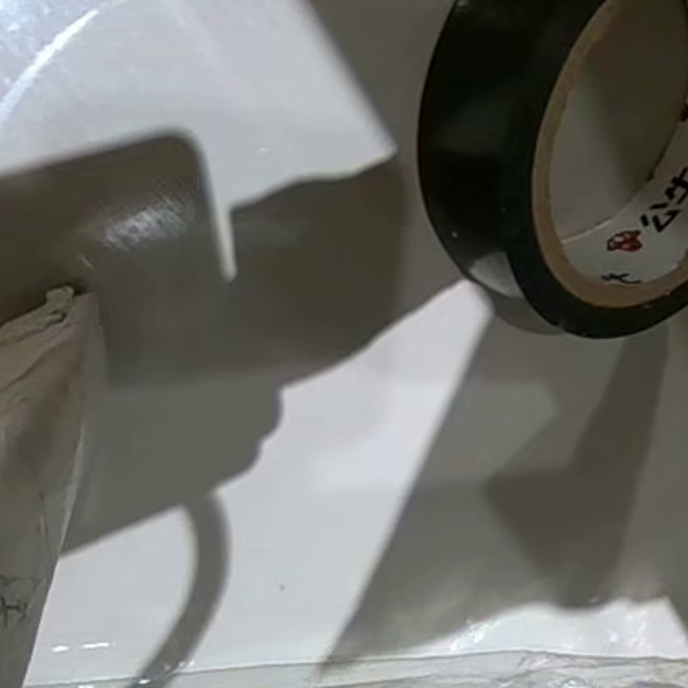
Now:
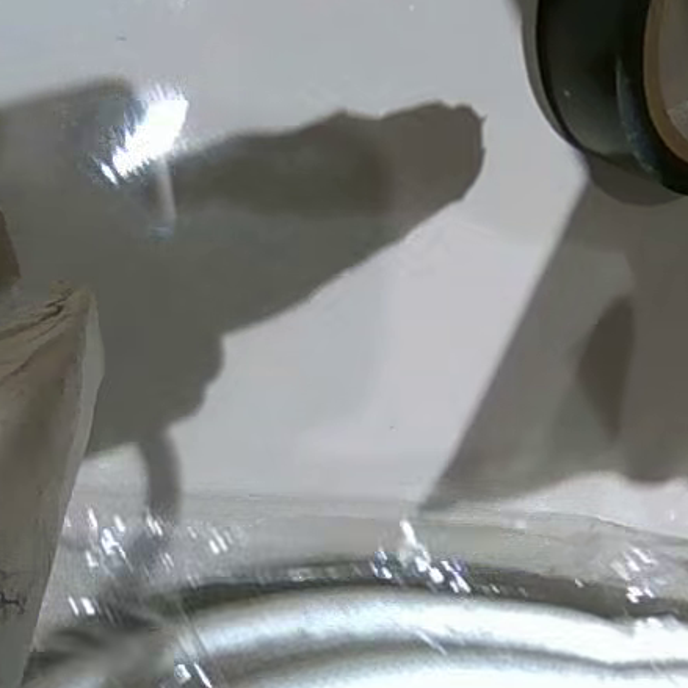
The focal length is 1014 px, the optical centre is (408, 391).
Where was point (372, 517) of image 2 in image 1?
[259, 685]
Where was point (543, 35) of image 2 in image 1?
[426, 167]
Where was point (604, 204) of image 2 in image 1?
[513, 337]
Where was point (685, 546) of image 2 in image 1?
[630, 664]
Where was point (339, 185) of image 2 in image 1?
[194, 347]
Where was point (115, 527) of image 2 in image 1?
out of view
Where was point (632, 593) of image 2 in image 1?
out of view
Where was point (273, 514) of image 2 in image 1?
out of view
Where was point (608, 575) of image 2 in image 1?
out of view
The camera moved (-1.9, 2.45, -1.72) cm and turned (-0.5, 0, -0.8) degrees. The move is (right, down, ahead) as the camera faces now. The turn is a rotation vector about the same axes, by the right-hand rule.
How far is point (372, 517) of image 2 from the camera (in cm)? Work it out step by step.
Same point in image 1: (259, 685)
Lens distortion: small
Without the rotation = (259, 685) rotated by (0.5, 0, 0.8) degrees = (255, 673)
Parallax in y = 673 - 517 = 156 px
Pixels from centre = 673 - 391 = 282 px
Depth = (focal length * move down - pixels from centre * move ahead) / parallax = (1014 * 2.45 - 282 * (-1.72)) / 156 = (2484.3 - (-485.04)) / 156 = 2969.34 / 156 = 19.0 cm
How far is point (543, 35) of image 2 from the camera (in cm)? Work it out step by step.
Same point in image 1: (426, 167)
Lens distortion: small
Without the rotation = (426, 167) rotated by (0.5, 0, 0.8) degrees = (429, 158)
Parallax in y = 158 - 35 = 123 px
Pixels from centre = 158 - 391 = -233 px
Depth = (focal length * move down - pixels from centre * move ahead) / parallax = (1014 * 2.45 - (-233) * (-1.72)) / 123 = (2484.3 - 400.76) / 123 = 2083.54 / 123 = 16.9 cm
